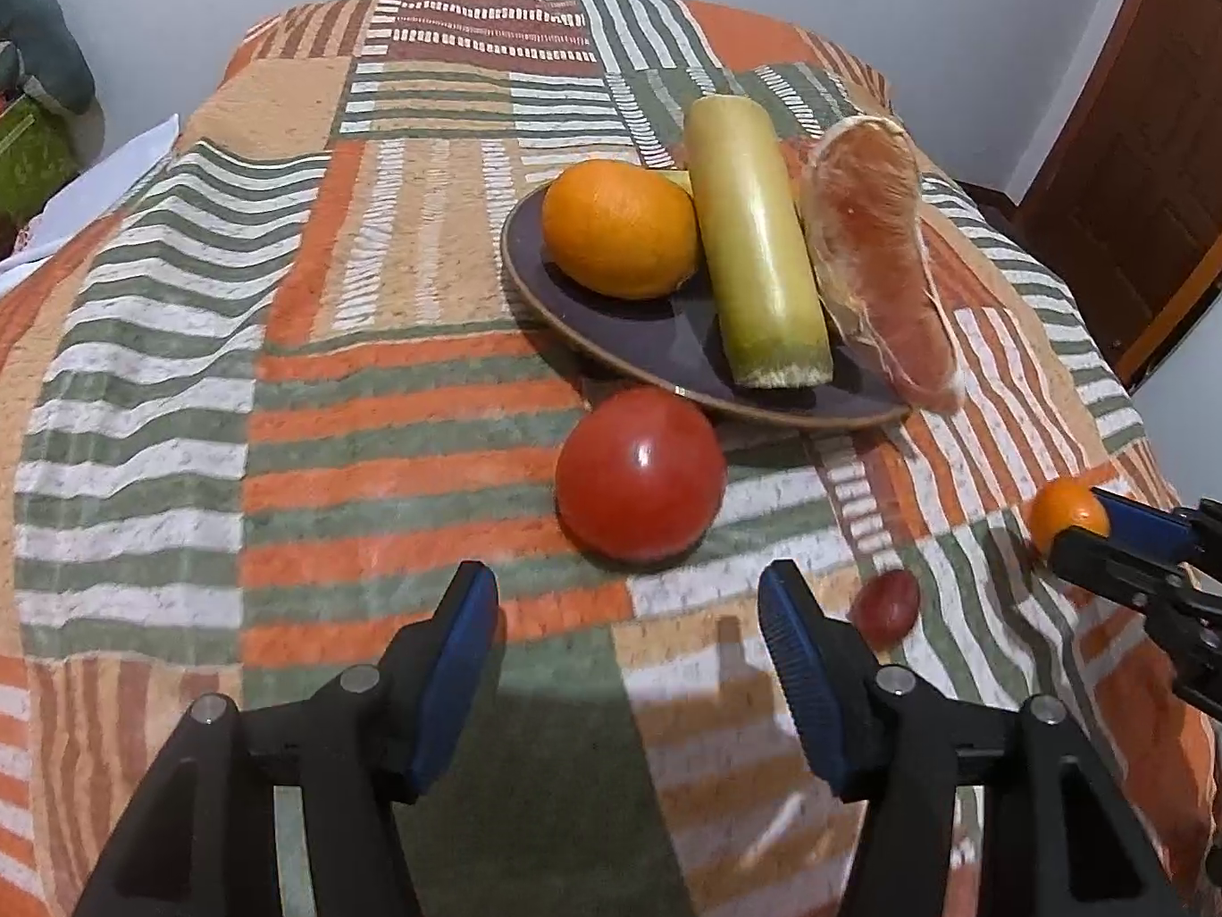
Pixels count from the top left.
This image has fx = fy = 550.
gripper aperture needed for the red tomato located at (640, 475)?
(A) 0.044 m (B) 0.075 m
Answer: A
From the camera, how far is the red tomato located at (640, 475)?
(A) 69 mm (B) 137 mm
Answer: B
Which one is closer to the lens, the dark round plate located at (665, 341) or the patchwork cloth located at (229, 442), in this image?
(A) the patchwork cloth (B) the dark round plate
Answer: A
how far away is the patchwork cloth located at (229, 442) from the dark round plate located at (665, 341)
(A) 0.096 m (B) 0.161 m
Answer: B
